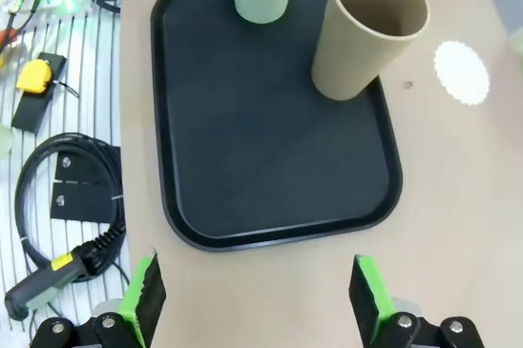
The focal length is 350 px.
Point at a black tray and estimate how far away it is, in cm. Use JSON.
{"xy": [269, 162], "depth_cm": 37.3}
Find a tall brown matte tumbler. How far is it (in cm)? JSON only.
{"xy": [377, 13], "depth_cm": 30.4}
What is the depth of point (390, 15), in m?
0.292
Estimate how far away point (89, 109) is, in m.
0.534
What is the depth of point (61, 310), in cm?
47.5
